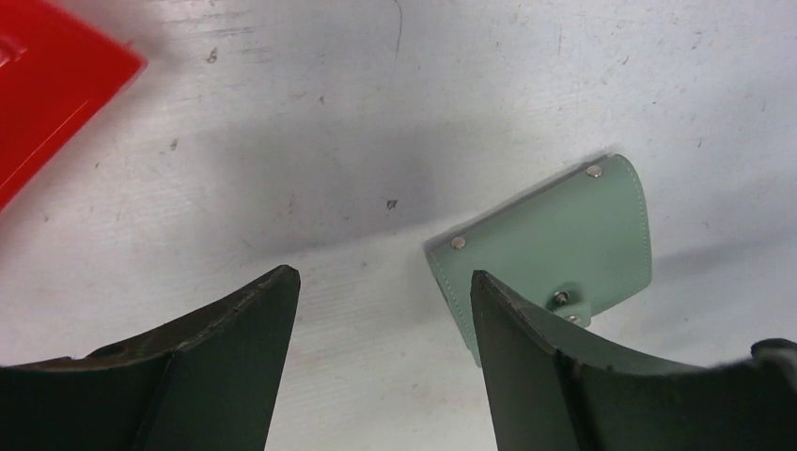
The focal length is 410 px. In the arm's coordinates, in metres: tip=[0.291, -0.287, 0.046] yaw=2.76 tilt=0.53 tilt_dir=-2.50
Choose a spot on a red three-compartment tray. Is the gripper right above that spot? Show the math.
Red three-compartment tray: at (68, 68)
Spot straight below the gripper: (362, 236)
Error right in the image ≈ -0.076 m
Error up in the image ≈ 0.073 m
Image right, in the arm's axes = (cos(yaw), sin(yaw)) = (cos(2.76), sin(2.76)) = (-0.928, 0.372)
Image up, in the arm's axes = (-sin(yaw), cos(yaw)) = (-0.372, -0.928)
Move = error right × image right + error up × image up = -0.076 × (-0.928, 0.372) + 0.073 × (-0.372, -0.928) = (0.043, -0.096) m
Target = tip + move = (0.291, -0.287) + (0.043, -0.096) = (0.334, -0.383) m
Distance to move = √(0.043² + (-0.096)²) = 0.105 m
Lined up (within 0.02 m)? 0.105 ≥ 0.02, so no
